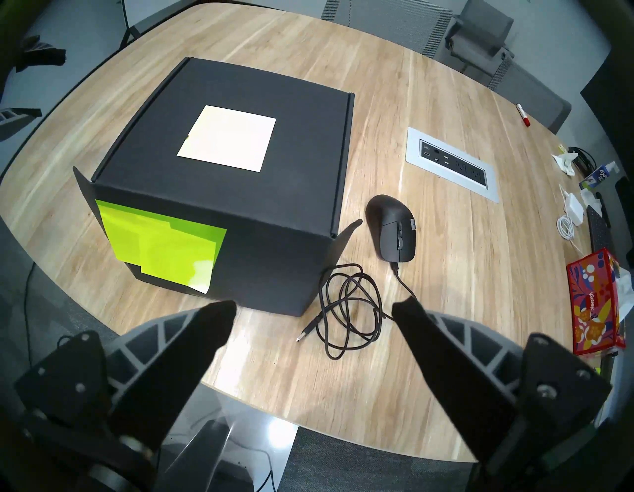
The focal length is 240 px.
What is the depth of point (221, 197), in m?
0.196
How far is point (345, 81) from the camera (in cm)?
56.8
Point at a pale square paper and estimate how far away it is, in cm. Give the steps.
Pixel: (228, 138)
Edge pixels: (190, 129), (267, 145)
Size in pixels = √((267 - 190)² + (145 - 129)²) = 79 px
Actual size ≈ 7.7 cm
Depth = focal length · actual size / size in pixels = 240 · 7.7 / 79 = 23.4 cm
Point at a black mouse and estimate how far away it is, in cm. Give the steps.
Pixel: (391, 230)
Edge pixels: (383, 194), (402, 262)
Size in pixels = √((402 - 383)² + (262 - 194)²) = 71 px
Actual size ≈ 11.6 cm
Depth = focal length · actual size / size in pixels = 240 · 11.6 / 71 = 39.2 cm
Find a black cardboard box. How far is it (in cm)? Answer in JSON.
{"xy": [219, 192], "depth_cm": 19.8}
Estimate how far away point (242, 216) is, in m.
0.194
